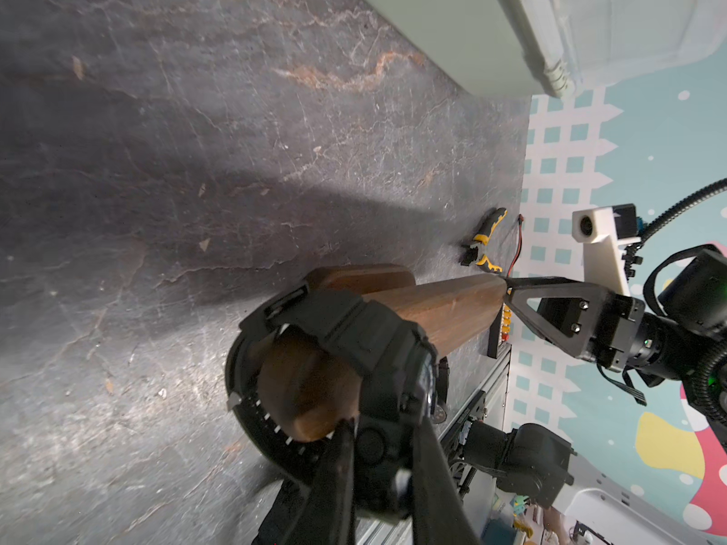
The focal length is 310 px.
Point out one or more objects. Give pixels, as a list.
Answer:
- black watch (367,325)

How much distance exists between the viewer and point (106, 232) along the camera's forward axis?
0.410 ft

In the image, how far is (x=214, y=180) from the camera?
15.2cm

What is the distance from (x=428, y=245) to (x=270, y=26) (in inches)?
9.04

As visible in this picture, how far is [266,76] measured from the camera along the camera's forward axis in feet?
0.54

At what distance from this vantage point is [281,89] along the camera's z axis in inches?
6.78

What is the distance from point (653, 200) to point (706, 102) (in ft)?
0.53

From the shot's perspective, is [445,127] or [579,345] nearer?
[579,345]

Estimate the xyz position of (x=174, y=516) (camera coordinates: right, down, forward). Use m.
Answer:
(-0.094, 0.114, 0.161)

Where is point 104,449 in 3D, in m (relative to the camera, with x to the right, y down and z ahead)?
(-0.107, 0.069, 0.135)

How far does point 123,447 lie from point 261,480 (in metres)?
0.09

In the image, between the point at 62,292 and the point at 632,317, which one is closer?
the point at 62,292

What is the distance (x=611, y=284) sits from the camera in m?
0.29

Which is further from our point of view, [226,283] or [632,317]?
[632,317]

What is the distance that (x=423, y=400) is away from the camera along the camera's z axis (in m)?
0.09

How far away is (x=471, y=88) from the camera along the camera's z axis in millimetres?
318

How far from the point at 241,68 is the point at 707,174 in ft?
2.41

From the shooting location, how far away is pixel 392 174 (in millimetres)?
264
